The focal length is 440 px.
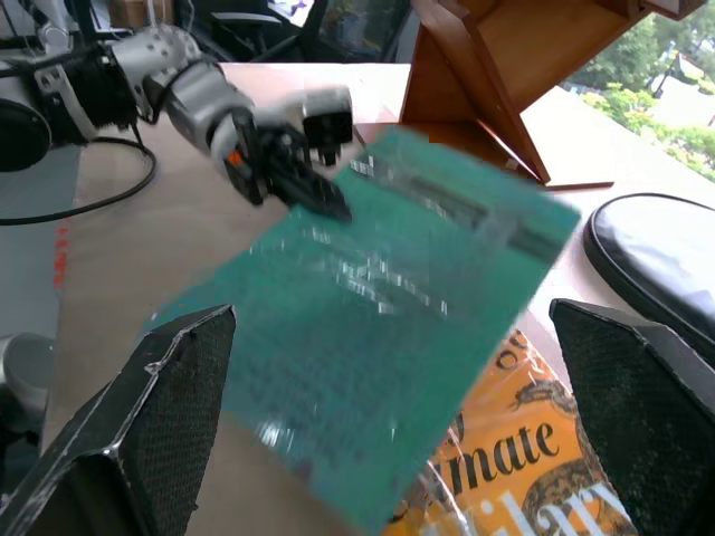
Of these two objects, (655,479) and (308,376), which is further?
(308,376)

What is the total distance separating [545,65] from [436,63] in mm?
110

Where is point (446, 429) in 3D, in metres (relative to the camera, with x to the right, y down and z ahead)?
(0.039, 0.067, 0.183)

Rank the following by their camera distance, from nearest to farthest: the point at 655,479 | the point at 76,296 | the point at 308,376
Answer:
the point at 655,479, the point at 308,376, the point at 76,296

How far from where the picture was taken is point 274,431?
0.184 m

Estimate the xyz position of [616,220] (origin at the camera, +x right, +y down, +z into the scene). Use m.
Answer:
(0.256, -0.046, 0.422)

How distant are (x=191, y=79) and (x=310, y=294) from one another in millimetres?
194

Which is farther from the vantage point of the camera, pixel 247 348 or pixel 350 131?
pixel 350 131

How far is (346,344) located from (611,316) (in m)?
0.144

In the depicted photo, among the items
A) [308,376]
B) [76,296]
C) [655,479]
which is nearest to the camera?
[655,479]

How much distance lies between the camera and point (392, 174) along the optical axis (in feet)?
0.959

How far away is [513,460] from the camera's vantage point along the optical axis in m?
0.219

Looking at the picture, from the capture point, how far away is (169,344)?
7.2 centimetres

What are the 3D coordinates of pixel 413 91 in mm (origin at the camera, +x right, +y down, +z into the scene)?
(70, -198, 491)

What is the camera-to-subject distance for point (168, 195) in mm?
381

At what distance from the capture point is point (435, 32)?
40.2 cm

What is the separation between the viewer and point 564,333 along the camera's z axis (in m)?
0.095

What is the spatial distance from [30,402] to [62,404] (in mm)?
120

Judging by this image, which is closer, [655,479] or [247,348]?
[655,479]

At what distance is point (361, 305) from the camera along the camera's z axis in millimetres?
229

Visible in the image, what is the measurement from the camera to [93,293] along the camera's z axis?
0.302 m

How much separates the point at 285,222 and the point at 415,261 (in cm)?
8.4

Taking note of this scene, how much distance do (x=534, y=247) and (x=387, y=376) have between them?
11.4 centimetres
